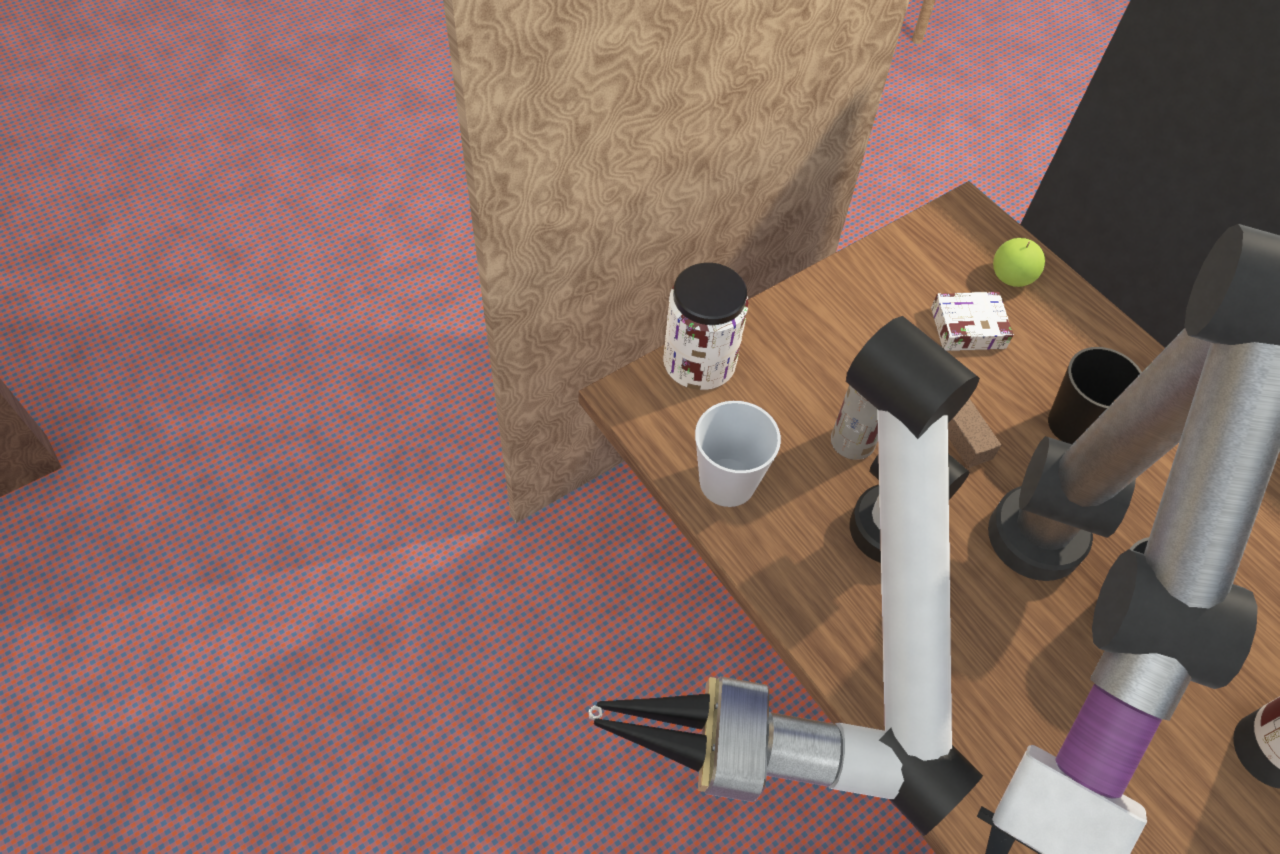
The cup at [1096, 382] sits 1.24 meters from the camera.
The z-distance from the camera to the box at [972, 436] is 1.21 meters.
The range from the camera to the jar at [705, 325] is 1.16 meters.
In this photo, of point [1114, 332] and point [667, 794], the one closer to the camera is point [1114, 332].
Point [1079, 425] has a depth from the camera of 1.21 meters.
